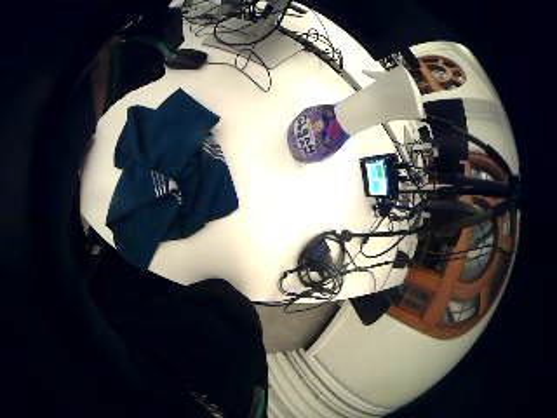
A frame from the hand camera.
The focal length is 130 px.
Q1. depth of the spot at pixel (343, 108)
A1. 12.9 cm

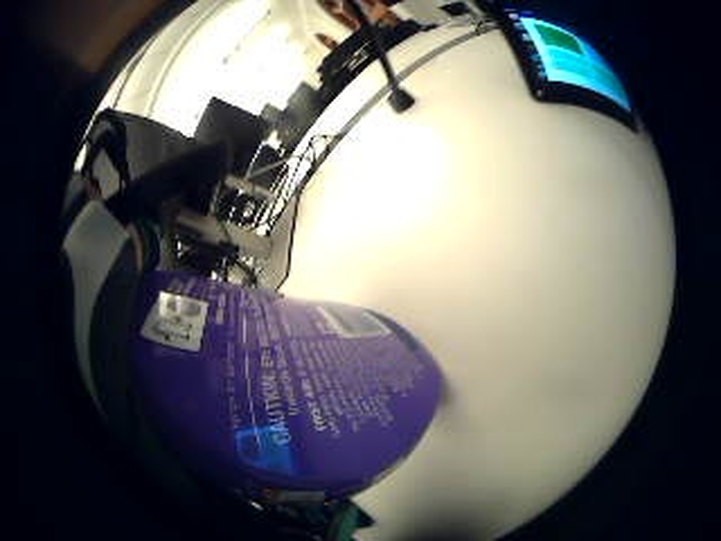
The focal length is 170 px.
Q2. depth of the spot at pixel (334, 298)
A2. 15.6 cm

